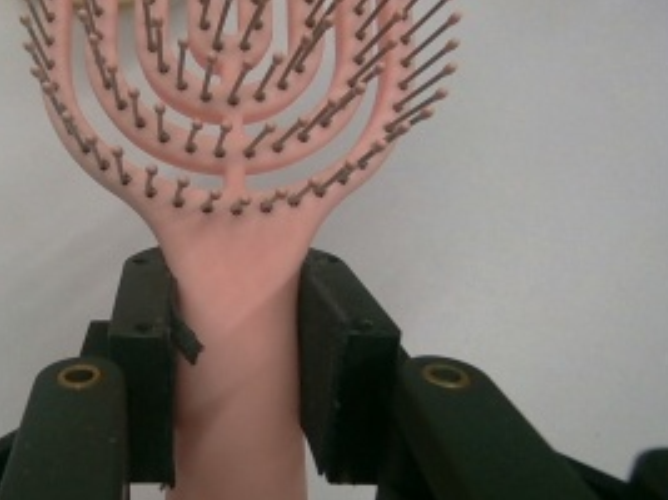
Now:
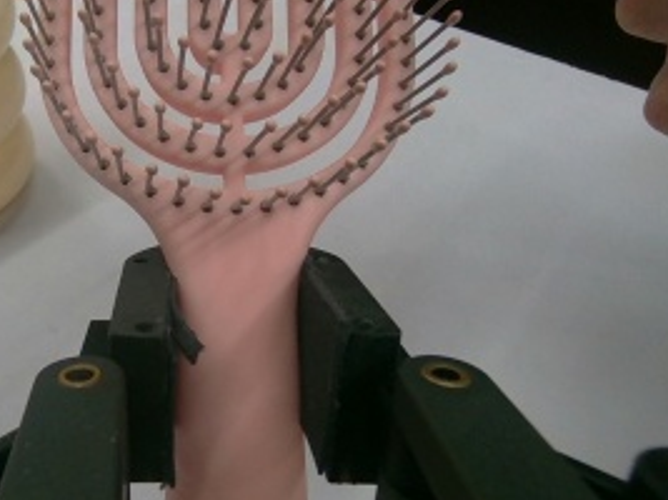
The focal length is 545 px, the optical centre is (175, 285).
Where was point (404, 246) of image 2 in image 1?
[631, 17]
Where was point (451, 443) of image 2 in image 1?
on the gripper
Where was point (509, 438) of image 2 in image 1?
on the gripper
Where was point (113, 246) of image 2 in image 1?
hidden
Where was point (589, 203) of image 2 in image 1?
out of view
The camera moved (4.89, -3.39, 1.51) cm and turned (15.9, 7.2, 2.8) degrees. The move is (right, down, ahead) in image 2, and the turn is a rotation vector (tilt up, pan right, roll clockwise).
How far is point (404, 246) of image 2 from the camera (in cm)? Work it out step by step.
Match in image 1: (631, 17)
Lens distortion: small
Corrected for the turn = (631, 17) rotated by (-15.9, -7.2, -2.8) degrees = (485, 184)
Disparity in x = 485 - 404 = 81 px
Pixels from centre = 485 - 175 = 310 px
Depth = (focal length * move right - pixels from centre * move ahead) / disparity = (545 * 4.89 - 310 * 1.51) / 81 = (2665.05 - 468.1) / 81 = 2196.95 / 81 = 27.1 cm
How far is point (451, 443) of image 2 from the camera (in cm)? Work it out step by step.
Match in image 1: it moves with the camera, so can't triangulate
Estimated depth: about 5.9 cm
